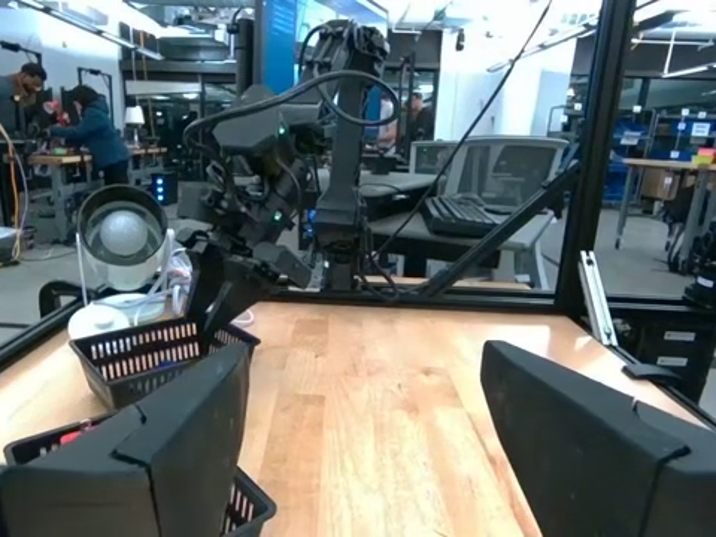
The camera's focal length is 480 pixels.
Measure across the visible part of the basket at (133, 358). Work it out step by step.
Actual size ≈ 15.9 cm
Opposite edges: (87, 376), (254, 337)
Apparent size = sqrt((254 - 87)^2 + (376 - 337)^2) = 171 px
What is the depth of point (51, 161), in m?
3.80
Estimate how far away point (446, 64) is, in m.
4.37
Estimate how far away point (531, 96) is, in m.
4.34
